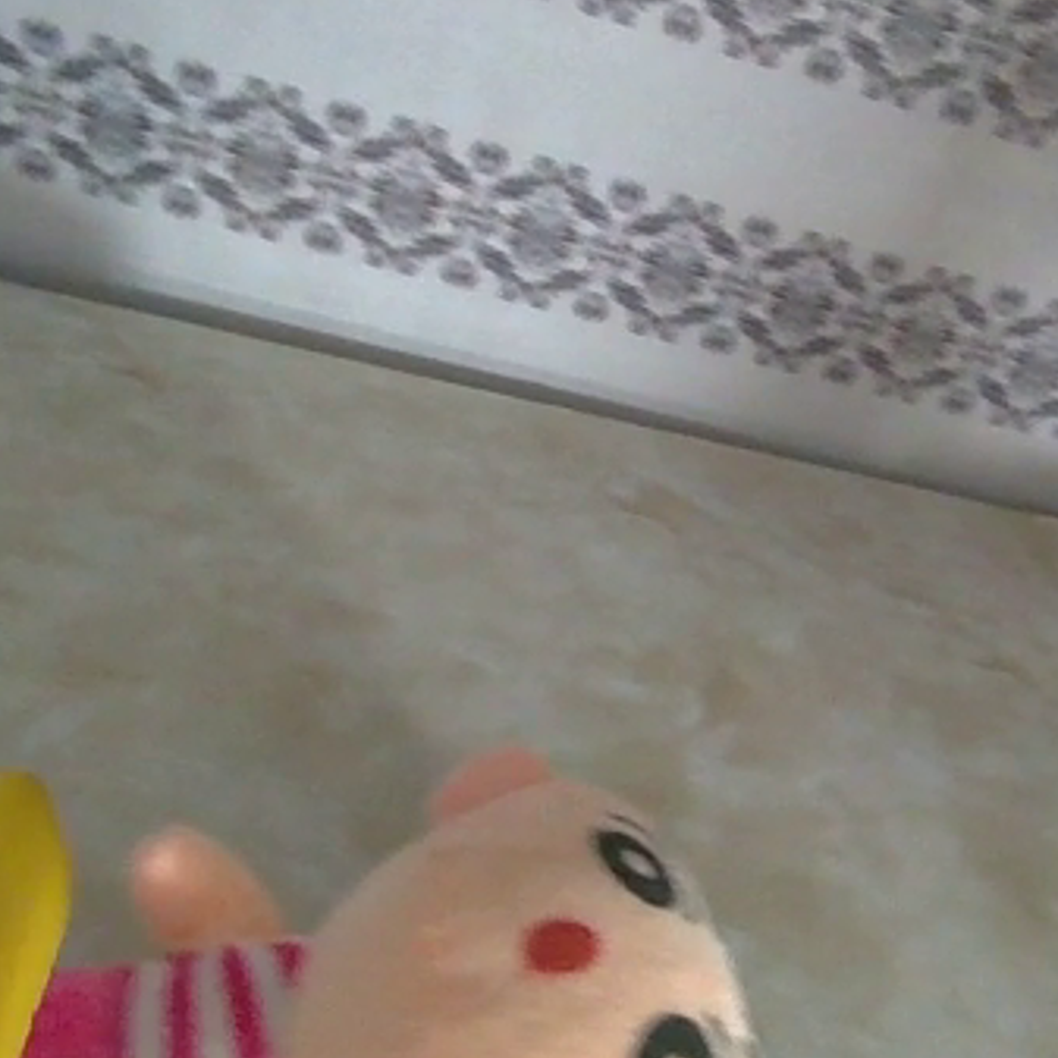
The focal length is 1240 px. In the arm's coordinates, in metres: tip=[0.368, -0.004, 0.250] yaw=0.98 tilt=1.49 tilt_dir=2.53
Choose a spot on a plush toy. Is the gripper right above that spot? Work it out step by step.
Plush toy: at (522, 977)
Going straight down, the gripper lands: below the picture
Error right in the picture ≈ 0.016 m
Error up in the picture ≈ 0.083 m
Picture right, in the arm's axes = (cos(yaw), sin(yaw)) = (cos(0.98), sin(0.98)) = (0.557, 0.830)
Picture up, in the arm's axes = (-sin(yaw), cos(yaw)) = (-0.830, 0.557)
Move = error right × picture right + error up × picture up = 0.016 × (0.557, 0.830) + 0.083 × (-0.830, 0.557) = (-0.060, 0.060) m
Goal = tip + move = (0.368, -0.004) + (-0.060, 0.060) = (0.308, 0.056) m
Length of the move = √((-0.060)² + 0.060²) = 0.085 m
Lined up (within 0.02 m)? 0.085 ≥ 0.02, so no
